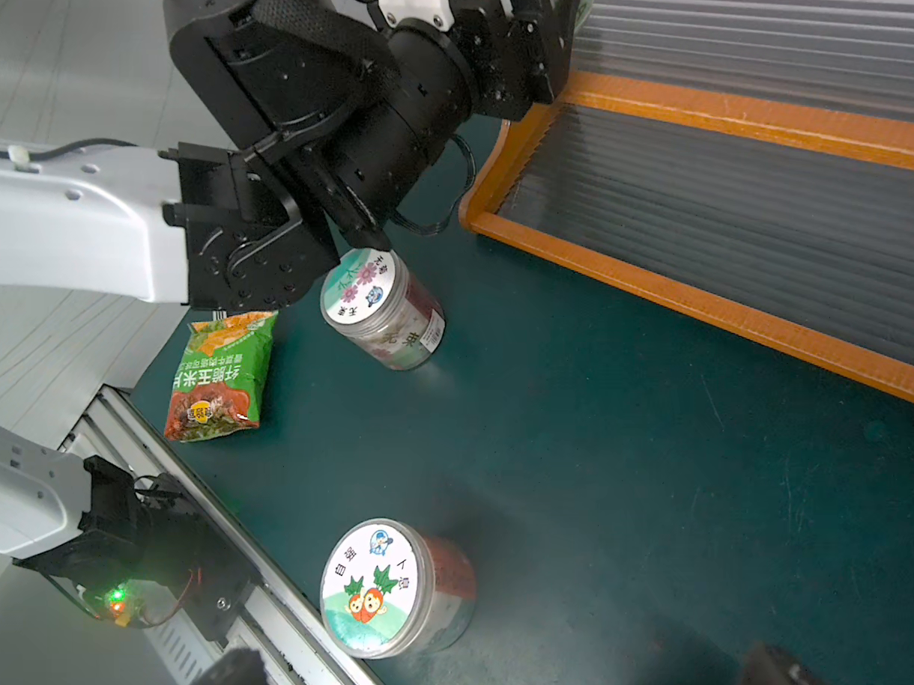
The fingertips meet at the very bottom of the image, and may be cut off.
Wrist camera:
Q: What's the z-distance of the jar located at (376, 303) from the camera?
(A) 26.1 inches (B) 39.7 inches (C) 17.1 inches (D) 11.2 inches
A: (C) 17.1 inches
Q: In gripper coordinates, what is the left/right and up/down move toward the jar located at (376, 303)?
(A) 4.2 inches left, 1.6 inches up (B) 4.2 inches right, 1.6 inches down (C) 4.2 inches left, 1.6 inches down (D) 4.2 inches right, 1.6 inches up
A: (C) 4.2 inches left, 1.6 inches down
